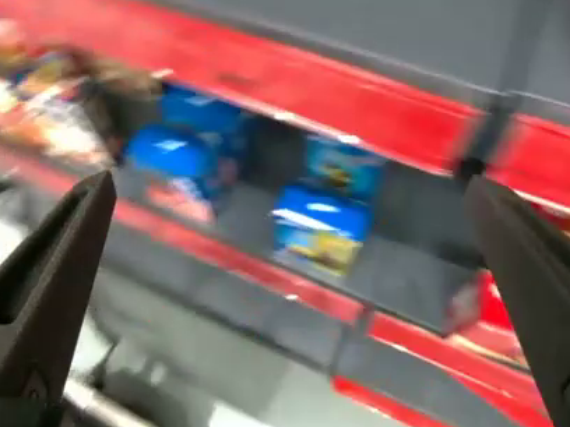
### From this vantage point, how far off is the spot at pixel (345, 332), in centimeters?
About 88.8 centimeters.

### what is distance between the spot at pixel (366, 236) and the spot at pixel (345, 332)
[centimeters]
About 34.9 centimeters.

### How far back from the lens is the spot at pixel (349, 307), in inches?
About 23.0 inches.

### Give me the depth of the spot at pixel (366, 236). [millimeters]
About 602 millimeters.

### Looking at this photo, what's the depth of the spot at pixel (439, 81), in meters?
About 0.221 meters.

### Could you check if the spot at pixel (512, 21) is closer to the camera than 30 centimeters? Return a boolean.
True

